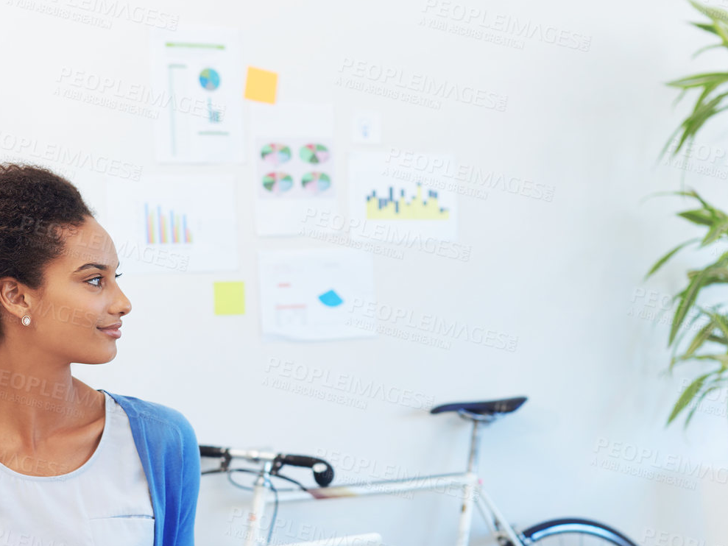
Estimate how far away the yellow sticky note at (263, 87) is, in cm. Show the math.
Edge pixels: (263, 69), (259, 102)
True span ≈ 8.6 cm
Span in pixels = √((263 - 259)² + (102 - 69)²) = 33 px
Focal length ≈ 980 px
Distance = focal length · true span / span in pixels = 980 · 8.6 / 33 = 255.4 cm
